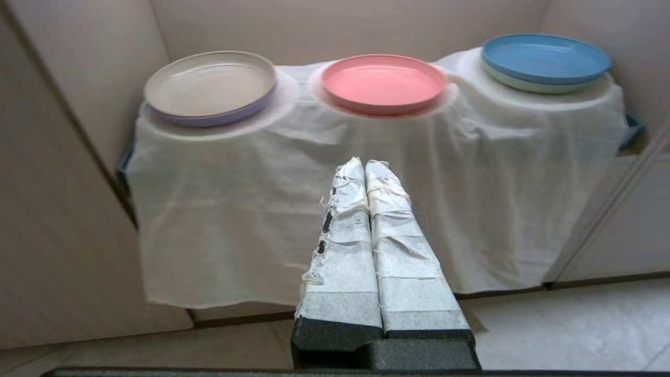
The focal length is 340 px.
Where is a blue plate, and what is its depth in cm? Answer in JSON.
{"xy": [540, 58], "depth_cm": 60.6}
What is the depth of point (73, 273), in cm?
55.3
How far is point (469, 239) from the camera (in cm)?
57.4
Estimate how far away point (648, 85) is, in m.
0.515
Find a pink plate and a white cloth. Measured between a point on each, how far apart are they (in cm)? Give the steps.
Pink plate: pixel (378, 84), depth: about 56.1 cm
White cloth: pixel (499, 157), depth: about 51.1 cm
Gap across the image: about 21.7 cm
Depth gap = 56.1 - 51.1 = 5.0 cm
Straight-line distance = sqrt(gap across the image^2 + depth gap^2) = sqrt(21.7^2 + 5.0^2) = 22.3 cm
